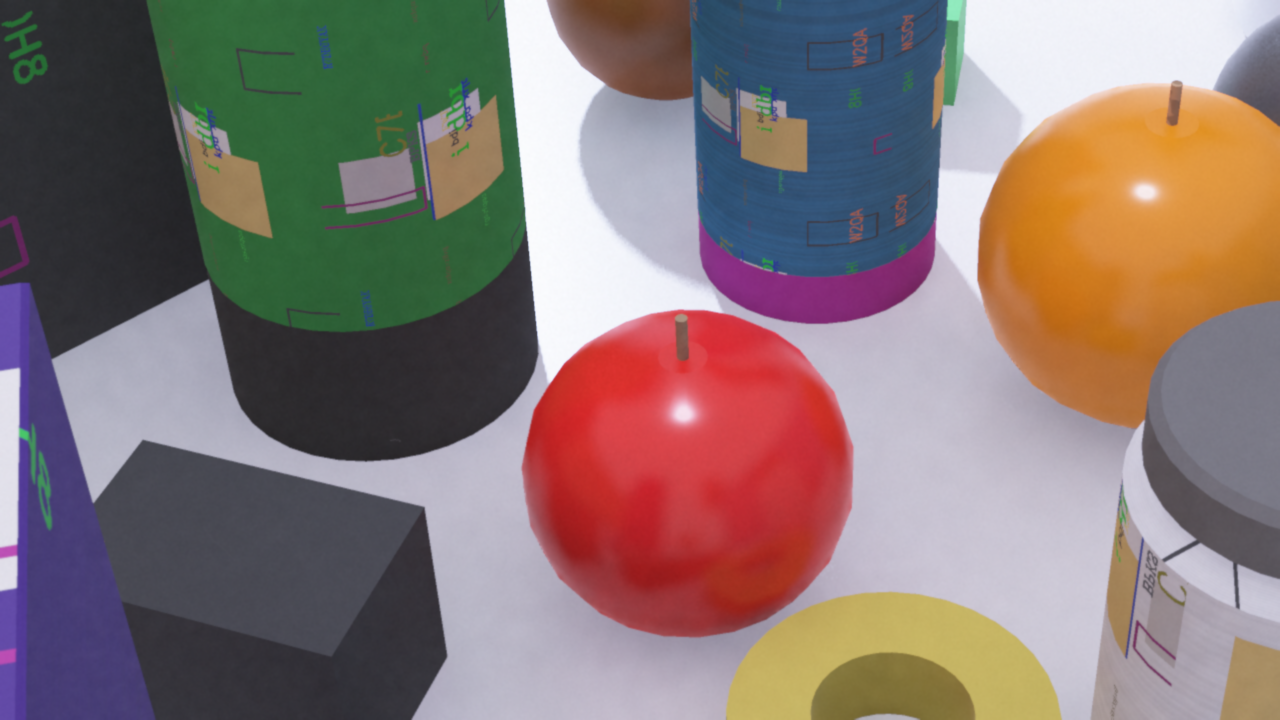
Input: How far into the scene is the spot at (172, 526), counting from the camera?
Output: about 45.1cm
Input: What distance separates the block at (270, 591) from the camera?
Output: about 43.6cm
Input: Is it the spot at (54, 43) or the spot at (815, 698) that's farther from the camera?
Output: the spot at (54, 43)
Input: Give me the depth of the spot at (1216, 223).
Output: about 47.4cm
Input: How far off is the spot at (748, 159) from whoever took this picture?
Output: about 53.2cm
